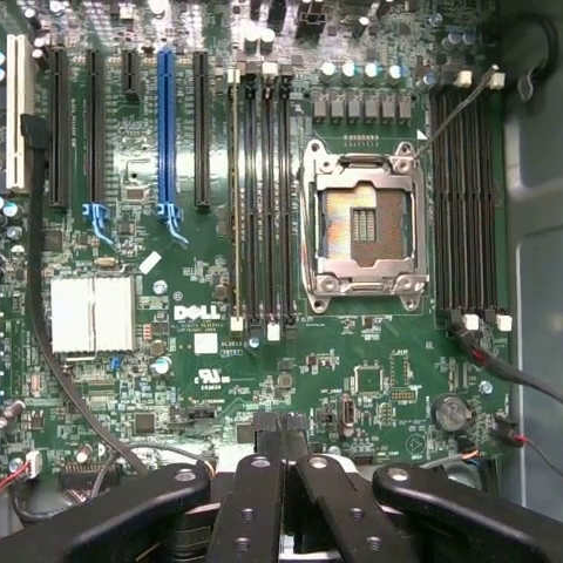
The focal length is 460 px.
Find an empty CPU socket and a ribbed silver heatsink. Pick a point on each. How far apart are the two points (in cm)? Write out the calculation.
Empty CPU socket: at (366, 225), depth ~ 27.7 cm
Ribbed silver heatsink: at (94, 314), depth ~ 25.7 cm
Difference in the image plane ~ 16.5 cm
Depth difference = 27.7 - 25.7 = 2.0 cm
Straight-line distance = sqrt(difference in the image plane**2 + depth difference**2) = sqrt(16.5**2 + 2.0**2) = 16.6 cm
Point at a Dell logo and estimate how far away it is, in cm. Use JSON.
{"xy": [197, 311], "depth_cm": 27.0}
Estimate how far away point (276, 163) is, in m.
0.275
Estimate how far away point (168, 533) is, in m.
0.094
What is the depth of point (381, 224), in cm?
27.7
